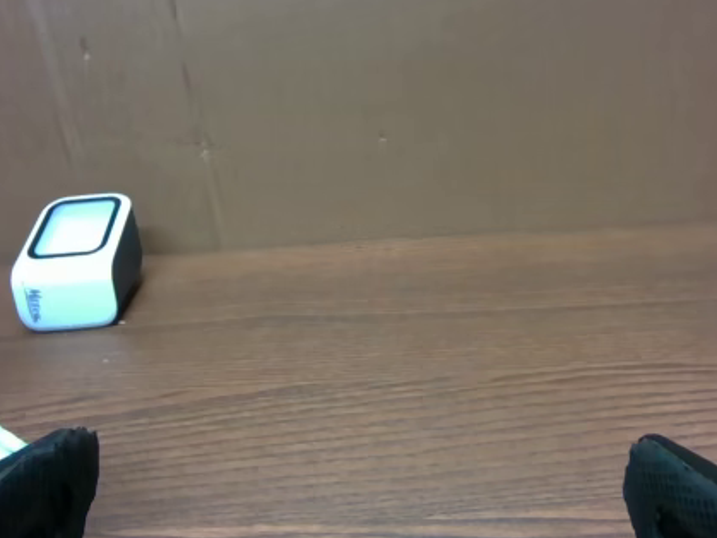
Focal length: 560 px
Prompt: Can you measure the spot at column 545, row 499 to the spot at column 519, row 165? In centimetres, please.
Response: It's about 39.0 cm.

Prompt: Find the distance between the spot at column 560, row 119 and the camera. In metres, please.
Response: It's roughly 0.579 m from the lens.

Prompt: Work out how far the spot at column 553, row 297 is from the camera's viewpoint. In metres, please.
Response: About 0.496 m.

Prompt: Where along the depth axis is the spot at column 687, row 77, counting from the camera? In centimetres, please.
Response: Estimated at 55.9 cm.

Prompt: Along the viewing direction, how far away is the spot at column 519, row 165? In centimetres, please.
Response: It's 60.3 cm away.

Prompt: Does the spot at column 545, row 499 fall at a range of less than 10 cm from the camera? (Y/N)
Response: N.

